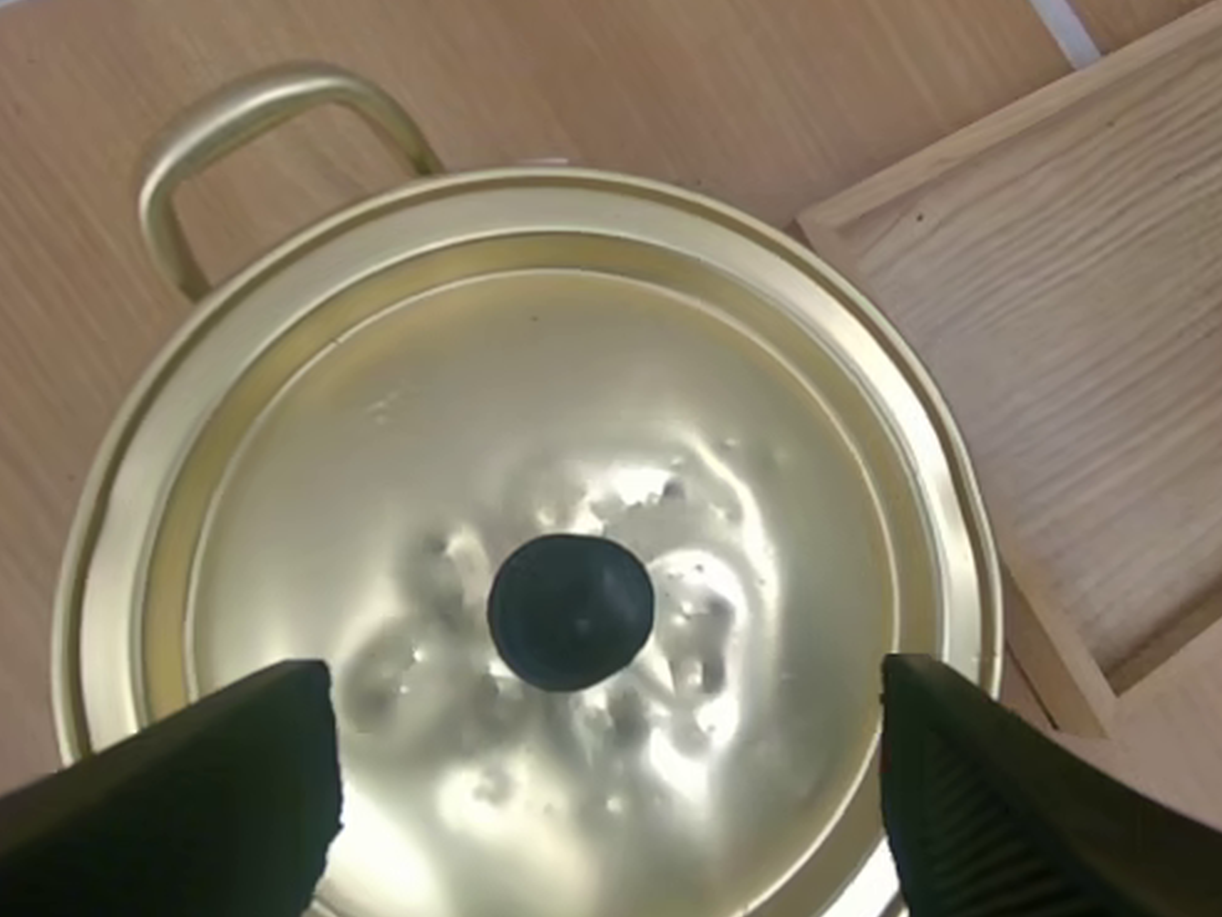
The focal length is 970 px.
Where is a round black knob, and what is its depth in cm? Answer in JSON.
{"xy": [570, 597], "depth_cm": 15.3}
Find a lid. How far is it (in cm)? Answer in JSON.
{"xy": [612, 833], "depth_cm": 17.5}
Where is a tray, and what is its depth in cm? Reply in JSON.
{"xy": [1185, 282], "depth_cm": 29.6}
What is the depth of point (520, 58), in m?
0.272
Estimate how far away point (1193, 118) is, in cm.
30.5
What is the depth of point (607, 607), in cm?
15.4
